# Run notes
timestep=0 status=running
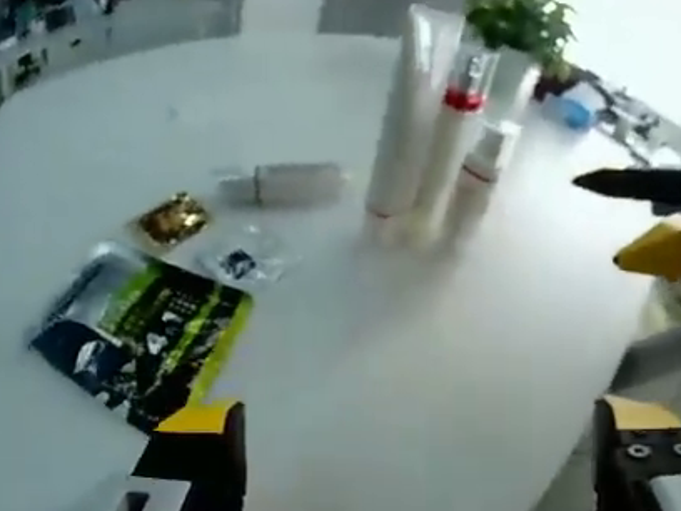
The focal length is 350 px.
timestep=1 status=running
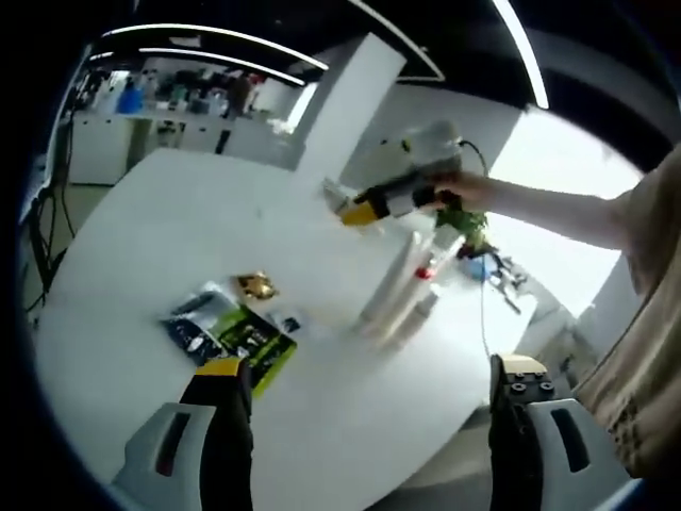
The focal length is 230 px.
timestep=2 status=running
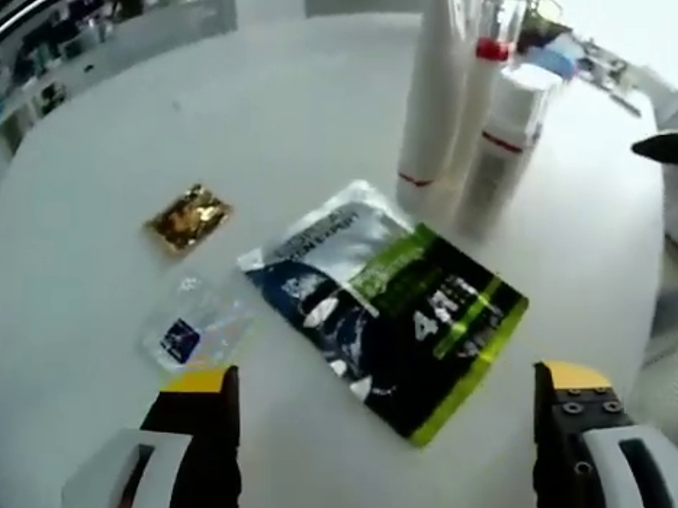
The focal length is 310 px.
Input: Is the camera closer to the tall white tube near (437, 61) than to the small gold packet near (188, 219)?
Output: Yes
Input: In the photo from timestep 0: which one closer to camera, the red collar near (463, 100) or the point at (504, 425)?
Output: I'd say the point at (504, 425).
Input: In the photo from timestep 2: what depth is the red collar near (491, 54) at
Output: Approximately 15.0 cm.
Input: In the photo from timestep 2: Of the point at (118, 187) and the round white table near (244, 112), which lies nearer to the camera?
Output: The point at (118, 187) is closest.
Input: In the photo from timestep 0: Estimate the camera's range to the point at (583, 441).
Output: Approximately 17.2 cm.
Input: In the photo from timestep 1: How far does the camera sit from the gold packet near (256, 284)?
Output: 32.5 cm from the camera.
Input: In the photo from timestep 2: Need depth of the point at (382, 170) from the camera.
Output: 26.3 cm, roughly.
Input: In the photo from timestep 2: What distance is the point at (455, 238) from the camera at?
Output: The point at (455, 238) sits about 21.3 cm away.
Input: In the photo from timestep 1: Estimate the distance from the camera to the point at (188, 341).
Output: Somewhere near 18.7 cm.
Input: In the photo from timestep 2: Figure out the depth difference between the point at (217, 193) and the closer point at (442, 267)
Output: About 5.6 cm.
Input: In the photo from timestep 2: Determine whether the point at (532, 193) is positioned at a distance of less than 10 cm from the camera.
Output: No
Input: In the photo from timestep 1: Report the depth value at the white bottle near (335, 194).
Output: 29.6 cm, roughly.
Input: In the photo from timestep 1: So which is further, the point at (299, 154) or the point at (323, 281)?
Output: Farther: the point at (299, 154)
